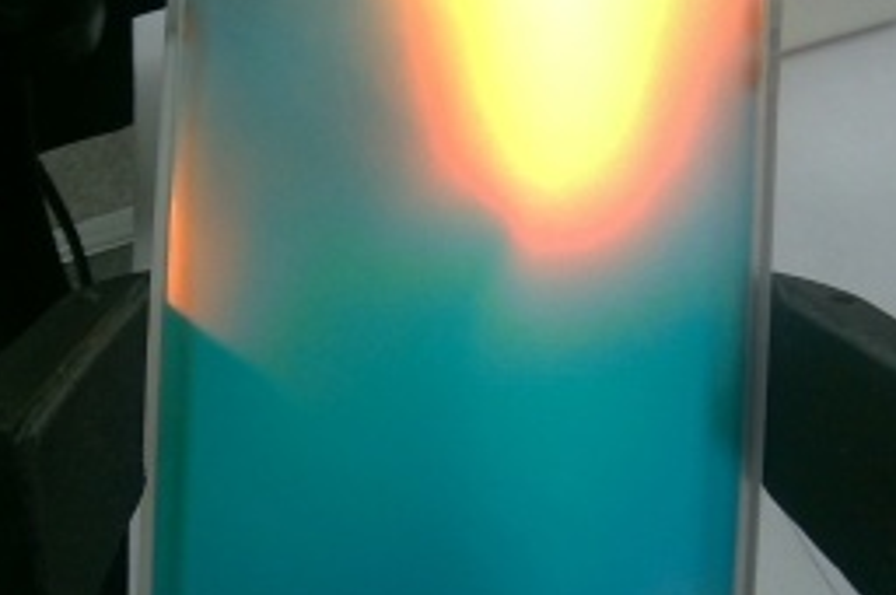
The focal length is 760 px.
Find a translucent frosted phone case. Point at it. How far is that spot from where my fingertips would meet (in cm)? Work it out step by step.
Where the fingertips would meet: pixel (436, 323), depth ≈ 11.2 cm
Translucent frosted phone case: pixel (456, 271), depth ≈ 8.0 cm
Forward = object depth - fingertip depth = 8.0 - 11.2 = -3.2 cm
Right of the fingertips ≈ 0.0 cm
Down from the fingertips ≈ -0.7 cm
Distance = √(forward² + right² + down²) = √((-3.2)² + 0.0² + (-0.7)²) = 3.3 cm
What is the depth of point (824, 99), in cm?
33.0
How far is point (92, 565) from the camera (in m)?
0.071
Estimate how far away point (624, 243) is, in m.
0.079
